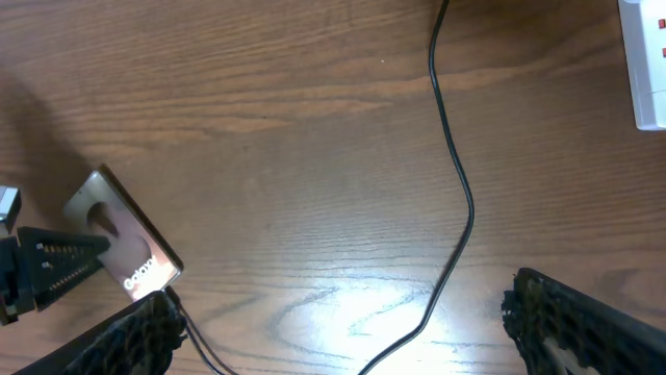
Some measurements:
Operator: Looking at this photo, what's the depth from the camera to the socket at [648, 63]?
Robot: 26.3 cm
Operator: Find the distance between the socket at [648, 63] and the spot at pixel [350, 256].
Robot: 29.8 cm
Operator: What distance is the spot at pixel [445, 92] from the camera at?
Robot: 31.9 cm
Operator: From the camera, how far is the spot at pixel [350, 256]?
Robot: 34.9 cm
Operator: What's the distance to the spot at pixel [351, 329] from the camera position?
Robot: 35.5 cm
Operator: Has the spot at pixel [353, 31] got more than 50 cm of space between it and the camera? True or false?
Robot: false
